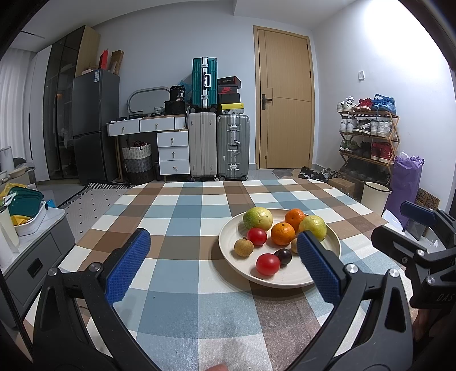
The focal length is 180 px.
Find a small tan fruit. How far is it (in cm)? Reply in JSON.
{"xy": [242, 246], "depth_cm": 29.8}
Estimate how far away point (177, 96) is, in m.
2.080
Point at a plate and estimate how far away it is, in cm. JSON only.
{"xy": [293, 274], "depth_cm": 25.2}
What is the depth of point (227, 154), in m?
2.178
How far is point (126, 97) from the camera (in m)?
2.371
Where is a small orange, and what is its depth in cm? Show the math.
Position in the image: (282, 232)
Edges: (273, 242), (291, 224)
Size in the image = √((291 − 273)² + (242 − 224)²) = 25 px
Physical size ≈ 4.9 cm
Distance = focal length × physical size ÷ size in the image = 180 × 4.9 ÷ 25 = 35.3 cm
